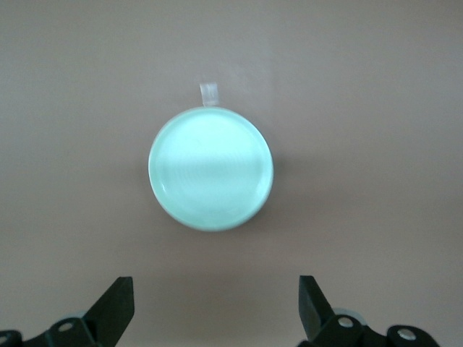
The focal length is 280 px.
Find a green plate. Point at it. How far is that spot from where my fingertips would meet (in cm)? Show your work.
Where the fingertips would meet: at (216, 282), depth ≈ 16.4 cm
Green plate: at (211, 165), depth ≈ 43.1 cm
Ahead = object depth - fingertip depth = 43.1 - 16.4 = 26.7 cm
Right of the fingertips ≈ -2.4 cm
Down from the fingertips ≈ -7.9 cm
Total distance = √(ahead² + right² + down²) = √(26.7² + (-2.4)² + (-7.9)²) = 27.9 cm
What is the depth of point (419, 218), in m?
0.452
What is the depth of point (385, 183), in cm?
44.0
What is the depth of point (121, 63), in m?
0.399
